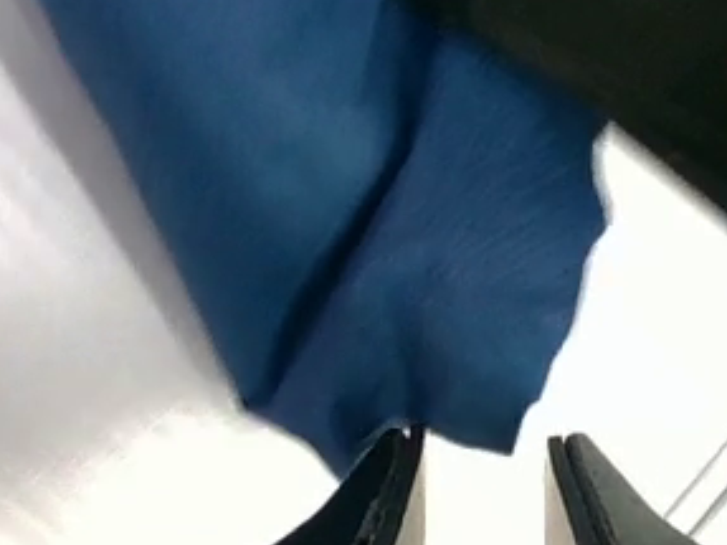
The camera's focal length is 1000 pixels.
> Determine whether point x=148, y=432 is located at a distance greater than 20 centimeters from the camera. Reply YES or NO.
NO
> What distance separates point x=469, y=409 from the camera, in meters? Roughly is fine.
0.15 meters, roughly.
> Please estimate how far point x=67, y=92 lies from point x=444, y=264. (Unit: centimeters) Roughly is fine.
Close to 5 centimeters.
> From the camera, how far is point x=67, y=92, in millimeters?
Close to 127 millimeters.
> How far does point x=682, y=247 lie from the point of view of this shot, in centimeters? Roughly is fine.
Approximately 21 centimeters.
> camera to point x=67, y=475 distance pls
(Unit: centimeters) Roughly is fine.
It's roughly 14 centimeters from the lens.
